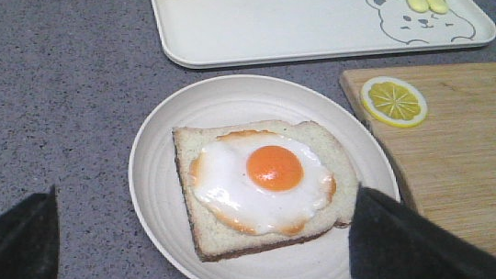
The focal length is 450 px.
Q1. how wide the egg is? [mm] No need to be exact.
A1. 89

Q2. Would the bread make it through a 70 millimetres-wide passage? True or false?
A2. false

